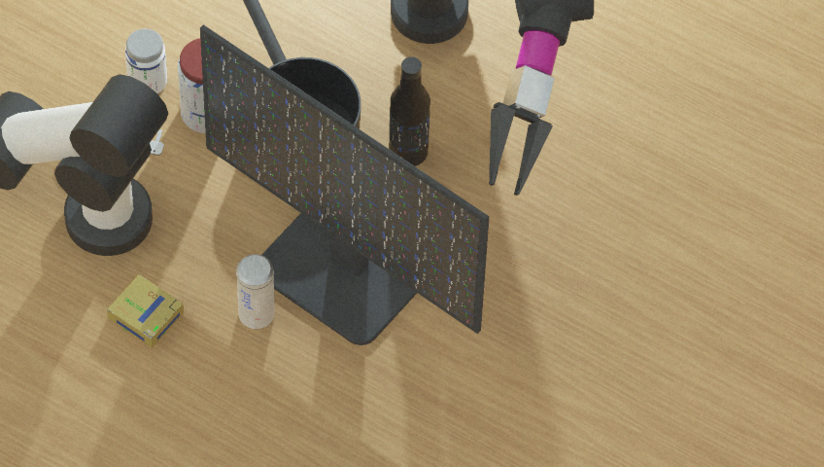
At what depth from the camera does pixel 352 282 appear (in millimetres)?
5281

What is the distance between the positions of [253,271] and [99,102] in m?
0.333

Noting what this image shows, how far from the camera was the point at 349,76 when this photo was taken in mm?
5370

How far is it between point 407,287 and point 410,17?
0.468 m

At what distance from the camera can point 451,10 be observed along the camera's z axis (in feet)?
18.078

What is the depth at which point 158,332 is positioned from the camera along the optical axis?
5.215 metres

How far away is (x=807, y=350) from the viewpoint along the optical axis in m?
5.248

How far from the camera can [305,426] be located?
516.5cm

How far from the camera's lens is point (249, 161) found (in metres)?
5.227

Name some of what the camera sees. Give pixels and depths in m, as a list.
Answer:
- can (256, 291): 5.150 m
- box (145, 310): 5.228 m

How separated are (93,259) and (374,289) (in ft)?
1.384

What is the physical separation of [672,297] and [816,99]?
425 millimetres

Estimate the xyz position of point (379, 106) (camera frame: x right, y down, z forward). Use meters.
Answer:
(-0.050, -0.194, 5.457)

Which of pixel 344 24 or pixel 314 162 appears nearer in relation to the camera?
pixel 314 162

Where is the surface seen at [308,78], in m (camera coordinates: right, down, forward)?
(-0.158, -0.236, 5.428)

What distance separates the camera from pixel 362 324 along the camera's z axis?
524.4cm

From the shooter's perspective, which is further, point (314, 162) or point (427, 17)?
point (427, 17)
